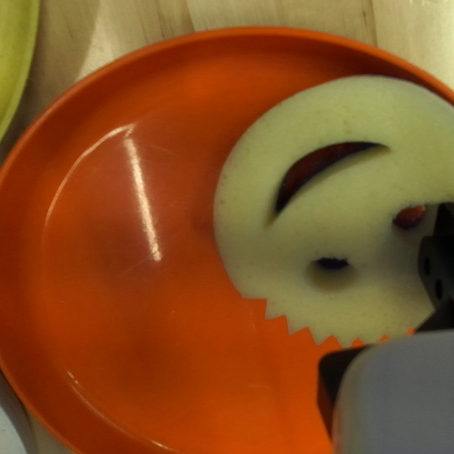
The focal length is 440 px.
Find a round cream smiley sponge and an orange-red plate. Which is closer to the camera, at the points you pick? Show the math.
Round cream smiley sponge: pixel (354, 227), depth ≈ 15.5 cm
Orange-red plate: pixel (136, 336), depth ≈ 22.9 cm
Comparison: 15.5 < 22.9
Closer to the camera: round cream smiley sponge
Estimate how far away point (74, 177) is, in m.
0.19
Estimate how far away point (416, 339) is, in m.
0.08
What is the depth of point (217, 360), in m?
0.24
